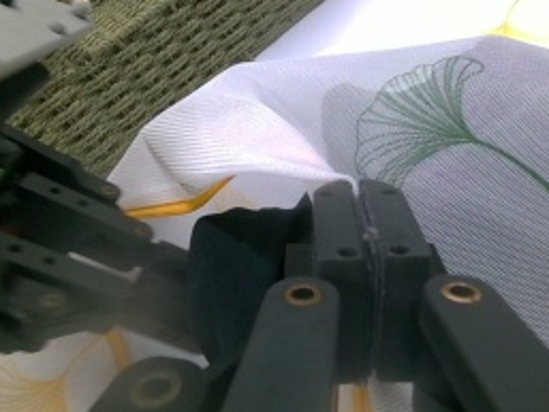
the spot at (169, 312)/the spot at (60, 90) closer to camera = the spot at (169, 312)
depth of the spot at (347, 242) = 8cm
camera depth of the spot at (253, 43) = 35cm
Euclidean distance the spot at (60, 90) to the spot at (379, 13) = 22cm
distance from the spot at (71, 77) to the spot at (75, 62) = 1cm
estimated 3D distance, the spot at (253, 43) to the spot at (347, 242) = 29cm
